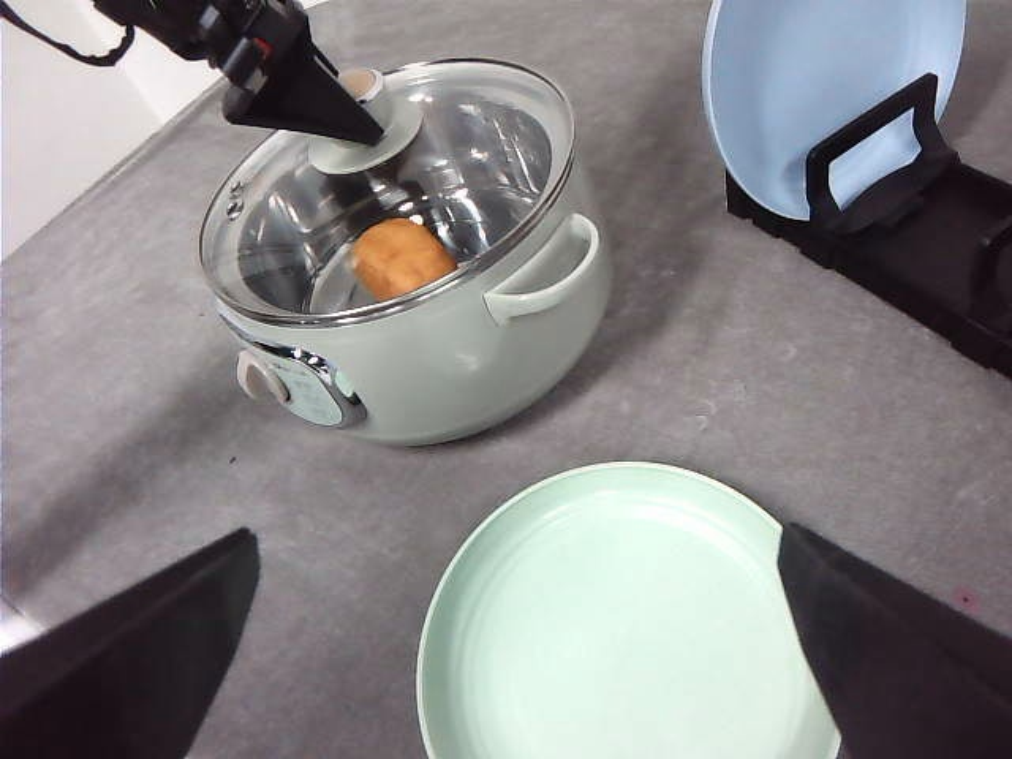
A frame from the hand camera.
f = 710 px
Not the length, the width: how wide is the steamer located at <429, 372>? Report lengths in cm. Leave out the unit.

22.0

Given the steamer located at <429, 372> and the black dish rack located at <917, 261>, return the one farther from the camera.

black dish rack

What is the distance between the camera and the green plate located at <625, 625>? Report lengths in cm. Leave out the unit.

36.4

